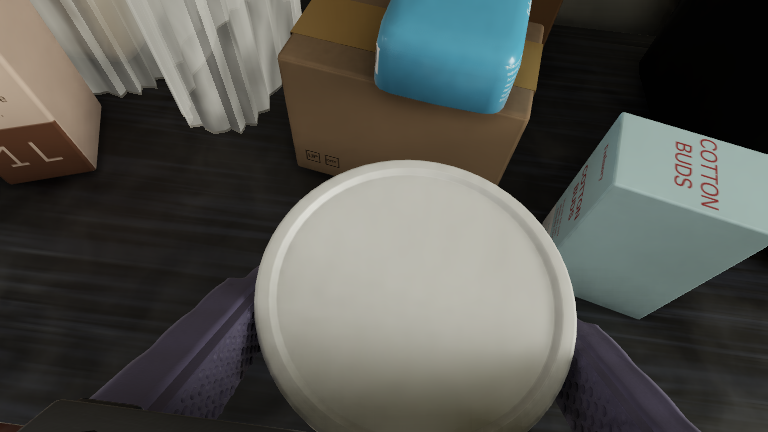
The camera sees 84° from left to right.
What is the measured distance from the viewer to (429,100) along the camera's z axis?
22.7 centimetres

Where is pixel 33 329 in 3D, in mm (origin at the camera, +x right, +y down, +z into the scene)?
(-215, 70, 264)

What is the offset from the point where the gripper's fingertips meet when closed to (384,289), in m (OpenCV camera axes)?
(-0.011, -0.009, -0.060)

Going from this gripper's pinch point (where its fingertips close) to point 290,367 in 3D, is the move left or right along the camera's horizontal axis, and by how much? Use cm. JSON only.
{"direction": "left", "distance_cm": 3.9}

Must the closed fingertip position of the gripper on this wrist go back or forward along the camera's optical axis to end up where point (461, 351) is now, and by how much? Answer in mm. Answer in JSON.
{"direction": "back", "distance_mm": 69}

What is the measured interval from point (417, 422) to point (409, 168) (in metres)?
0.092

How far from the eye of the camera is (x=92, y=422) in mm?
69

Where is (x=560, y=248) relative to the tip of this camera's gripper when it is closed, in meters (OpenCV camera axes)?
(0.095, -0.014, 0.051)

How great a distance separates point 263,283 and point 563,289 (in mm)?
102

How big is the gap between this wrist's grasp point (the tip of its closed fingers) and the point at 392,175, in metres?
0.061

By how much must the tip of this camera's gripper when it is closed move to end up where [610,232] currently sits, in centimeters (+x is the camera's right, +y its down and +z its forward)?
(11.0, -2.5, 2.3)

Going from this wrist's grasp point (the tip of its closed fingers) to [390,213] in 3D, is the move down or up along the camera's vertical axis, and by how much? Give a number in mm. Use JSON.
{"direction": "up", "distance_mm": 34}

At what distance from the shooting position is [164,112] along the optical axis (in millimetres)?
362

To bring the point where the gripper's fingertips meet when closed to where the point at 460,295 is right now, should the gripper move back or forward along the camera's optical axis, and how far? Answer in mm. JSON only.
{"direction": "back", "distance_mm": 59}

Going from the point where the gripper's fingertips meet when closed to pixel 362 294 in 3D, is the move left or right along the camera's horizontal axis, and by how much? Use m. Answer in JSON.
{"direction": "left", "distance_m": 0.018}

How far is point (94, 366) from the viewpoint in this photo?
0.255 m

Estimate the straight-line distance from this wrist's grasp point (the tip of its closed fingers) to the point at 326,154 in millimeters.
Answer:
144

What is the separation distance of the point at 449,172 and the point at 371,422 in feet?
0.311

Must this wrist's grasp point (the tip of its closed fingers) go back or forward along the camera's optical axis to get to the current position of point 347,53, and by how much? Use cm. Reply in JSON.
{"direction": "forward", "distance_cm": 4.9}

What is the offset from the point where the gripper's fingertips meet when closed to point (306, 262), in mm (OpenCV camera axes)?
(-38, -17, -56)
